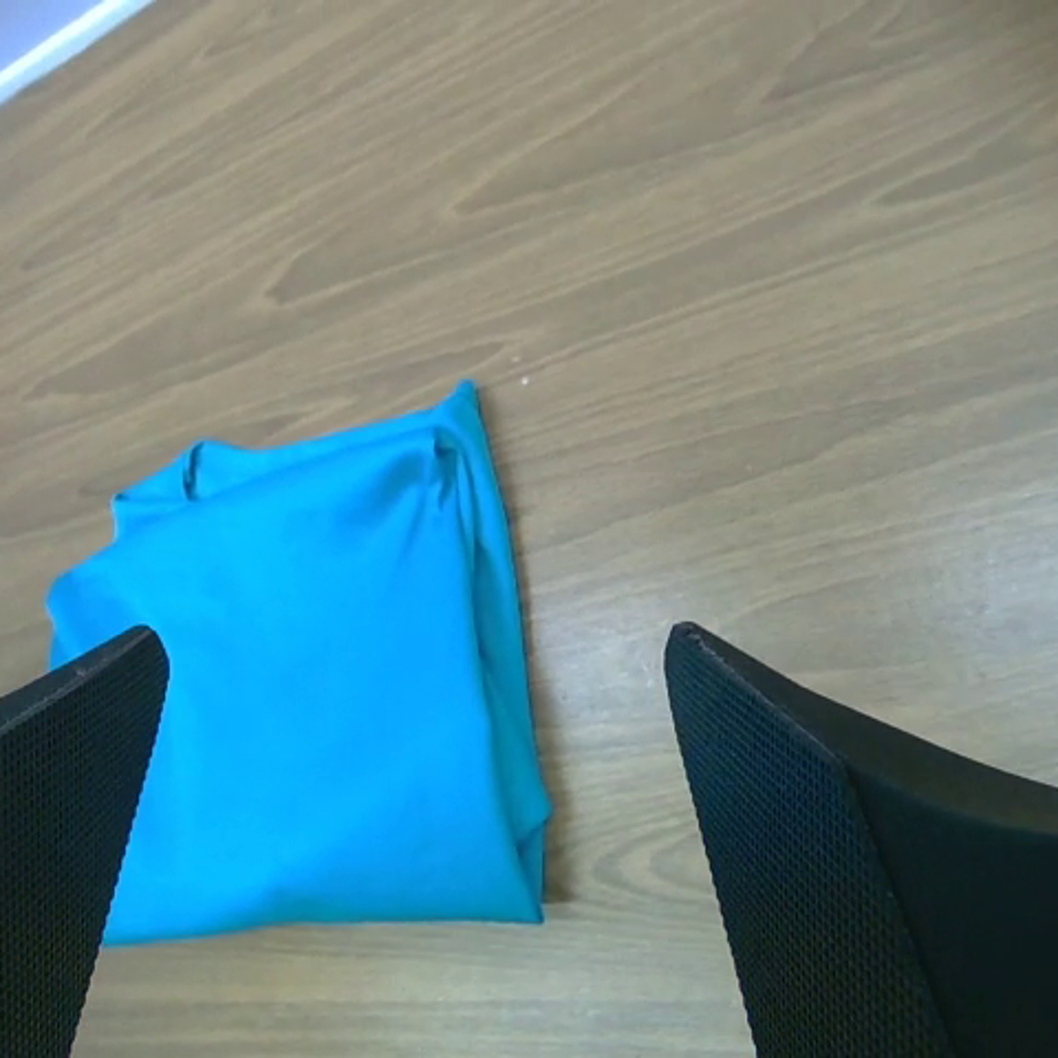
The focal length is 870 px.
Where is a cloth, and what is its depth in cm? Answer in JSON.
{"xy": [342, 776], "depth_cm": 32.7}
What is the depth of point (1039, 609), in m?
0.254
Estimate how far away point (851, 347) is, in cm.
29.4
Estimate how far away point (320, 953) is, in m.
0.351
